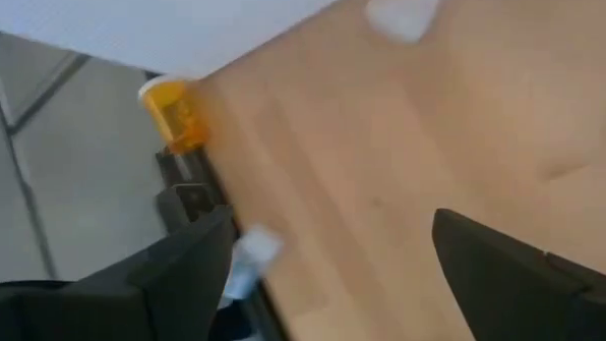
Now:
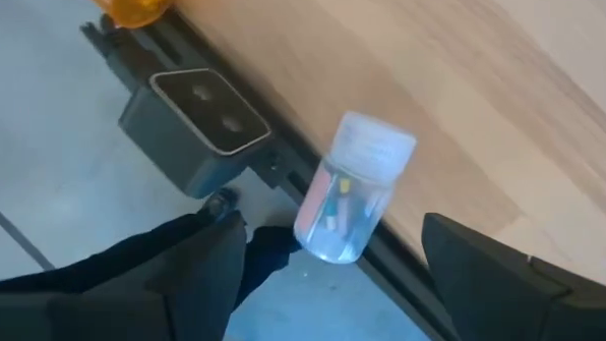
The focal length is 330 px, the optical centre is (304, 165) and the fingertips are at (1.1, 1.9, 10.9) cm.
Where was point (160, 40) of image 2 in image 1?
[188, 161]
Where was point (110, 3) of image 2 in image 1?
[171, 143]
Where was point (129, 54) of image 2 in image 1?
[170, 169]
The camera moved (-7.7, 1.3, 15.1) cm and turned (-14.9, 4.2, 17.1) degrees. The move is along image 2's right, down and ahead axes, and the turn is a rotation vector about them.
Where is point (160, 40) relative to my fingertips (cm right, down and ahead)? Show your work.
In image 1: (188, 161)
Lens distortion: small
Without the rotation = (188, 161) rotated by (14.9, -4.2, -17.1) degrees = (148, 114)
Disparity in y = 114 - 40 = 74 px
Pixels from centre = 114 - 165 = -51 px
Depth = (focal length · move down - pixels from centre · move ahead) / disparity = (330 · 1.3 - (-51) · 15.1) / 74 = (429 - (-770.1)) / 74 = 1199.1 / 74 = 16.2 cm
Right of the camera = (x - centre x) · depth / focal length = (160 - 304) · 16.2 / 330 = -7.1 cm
Down from the camera = (y - centre y) · depth / focal length = (40 - 165) · 16.2 / 330 = -6.1 cm
Offset = (right, down, depth) - fingertips = (-7.1, -6.1, 16.2) - (1.1, 1.9, 10.9) = (-8.2, -8.0, 5.3) cm
Would the fingertips close on that exact spot? no
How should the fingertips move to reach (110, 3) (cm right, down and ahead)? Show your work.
In image 1: (171, 143)
Lens distortion: small
Without the rotation = (171, 143) rotated by (14.9, -4.2, -17.1) degrees = (123, 100)
Disparity in y = 100 - 3 = 97 px
Pixels from centre = 100 - 165 = -65 px
Depth = (focal length · move down - pixels from centre · move ahead) / disparity = (330 · 1.3 - (-65) · 15.1) / 97 = (429 - (-981.5)) / 97 = 1410.5 / 97 = 14.5 cm
Right of the camera ≈ -8.7 cm
Down from the camera ≈ -7.2 cm
Offset = (right, down, depth) - fingertips = (-8.7, -7.2, 14.5) - (1.1, 1.9, 10.9) = (-9.8, -9.1, 3.6) cm
Would the fingertips close on that exact spot? no
